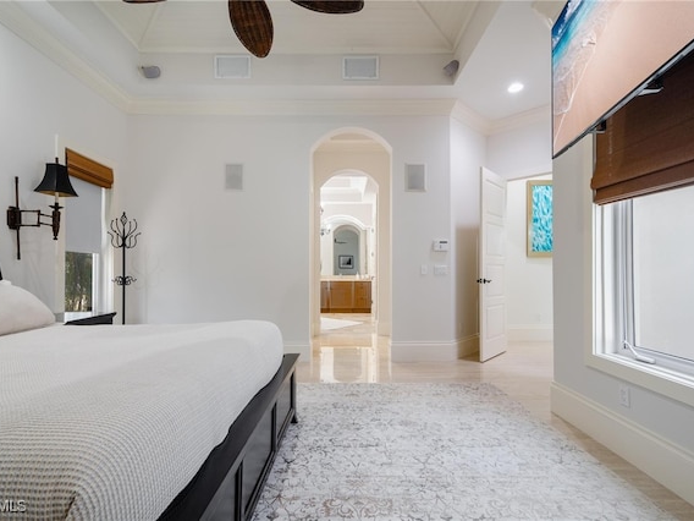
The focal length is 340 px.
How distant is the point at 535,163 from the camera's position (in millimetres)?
4262

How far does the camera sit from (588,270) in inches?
88.3

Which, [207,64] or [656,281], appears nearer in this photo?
[656,281]

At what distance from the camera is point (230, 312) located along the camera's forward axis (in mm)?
3945

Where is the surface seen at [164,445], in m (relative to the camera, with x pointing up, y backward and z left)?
(-0.43, -0.77, 0.42)

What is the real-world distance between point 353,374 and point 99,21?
13.5ft

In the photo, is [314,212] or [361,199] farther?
[361,199]

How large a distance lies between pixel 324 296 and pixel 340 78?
5351 millimetres

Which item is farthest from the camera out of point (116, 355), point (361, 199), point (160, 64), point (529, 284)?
point (361, 199)

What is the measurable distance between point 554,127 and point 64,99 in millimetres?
3965

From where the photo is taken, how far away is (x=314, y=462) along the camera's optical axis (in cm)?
184

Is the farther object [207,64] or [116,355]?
[207,64]

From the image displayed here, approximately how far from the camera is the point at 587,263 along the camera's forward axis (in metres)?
2.25

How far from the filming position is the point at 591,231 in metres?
2.22

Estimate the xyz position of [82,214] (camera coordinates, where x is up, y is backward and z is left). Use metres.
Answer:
(0.46, -3.34, 2.69)

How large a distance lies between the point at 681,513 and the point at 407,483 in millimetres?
1167

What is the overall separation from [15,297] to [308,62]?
329 centimetres

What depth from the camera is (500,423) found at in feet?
7.79

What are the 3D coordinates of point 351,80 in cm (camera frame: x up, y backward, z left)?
(194, -366, -4)

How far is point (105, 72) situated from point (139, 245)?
1.81 metres

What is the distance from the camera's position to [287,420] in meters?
2.09

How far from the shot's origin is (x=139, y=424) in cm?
73

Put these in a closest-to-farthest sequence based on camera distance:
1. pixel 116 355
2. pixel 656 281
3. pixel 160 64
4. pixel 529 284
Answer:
pixel 116 355 → pixel 656 281 → pixel 160 64 → pixel 529 284
